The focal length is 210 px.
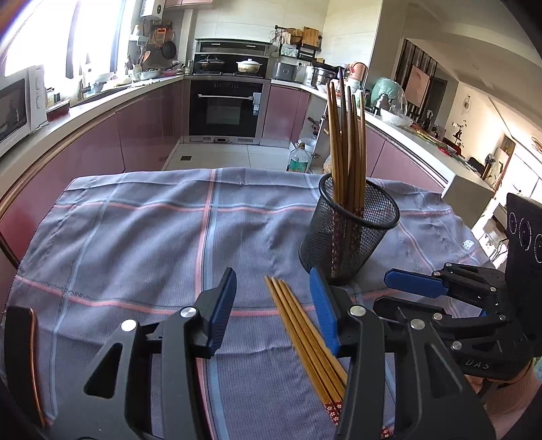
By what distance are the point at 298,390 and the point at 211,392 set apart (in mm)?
72

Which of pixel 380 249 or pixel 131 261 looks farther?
pixel 380 249

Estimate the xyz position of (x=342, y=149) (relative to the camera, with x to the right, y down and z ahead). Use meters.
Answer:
(0.077, -0.077, 0.211)

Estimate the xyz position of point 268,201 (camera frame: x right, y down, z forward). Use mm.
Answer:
(-7, -26, 316)

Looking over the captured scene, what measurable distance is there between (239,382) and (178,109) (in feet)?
7.478

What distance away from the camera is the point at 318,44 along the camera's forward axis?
6.301 ft

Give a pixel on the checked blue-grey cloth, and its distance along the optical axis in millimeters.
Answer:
[136, 237], 215 millimeters

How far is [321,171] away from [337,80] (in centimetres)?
88.5

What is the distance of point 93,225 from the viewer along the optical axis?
206mm

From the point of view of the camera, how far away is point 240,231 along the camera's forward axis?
257mm

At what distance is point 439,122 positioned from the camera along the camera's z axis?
113.37 inches

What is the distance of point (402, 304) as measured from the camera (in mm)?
114

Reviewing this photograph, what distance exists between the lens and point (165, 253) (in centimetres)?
20.9

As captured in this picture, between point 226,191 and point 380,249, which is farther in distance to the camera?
point 226,191

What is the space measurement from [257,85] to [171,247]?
214.7 cm

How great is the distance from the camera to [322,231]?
0.199 m

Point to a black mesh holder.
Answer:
[349, 233]

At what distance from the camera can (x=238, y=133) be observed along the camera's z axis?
86.29 inches

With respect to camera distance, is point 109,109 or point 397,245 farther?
point 109,109
